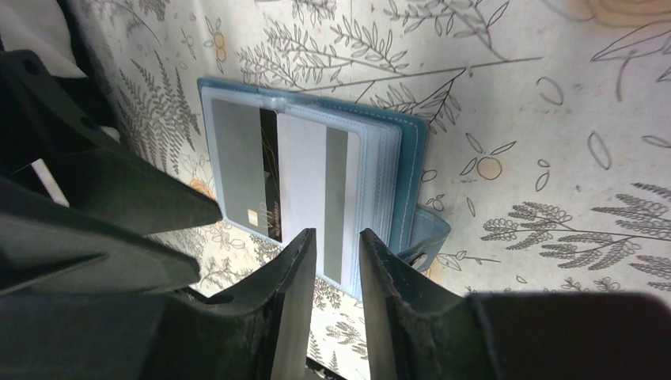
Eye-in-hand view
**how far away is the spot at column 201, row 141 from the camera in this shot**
Somewhere near 254 mm.

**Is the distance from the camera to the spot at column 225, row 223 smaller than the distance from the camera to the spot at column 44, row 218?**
No.

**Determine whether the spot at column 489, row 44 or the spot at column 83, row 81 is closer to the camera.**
I'd say the spot at column 489, row 44.

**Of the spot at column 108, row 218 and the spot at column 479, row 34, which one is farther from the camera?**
My answer is the spot at column 108, row 218.

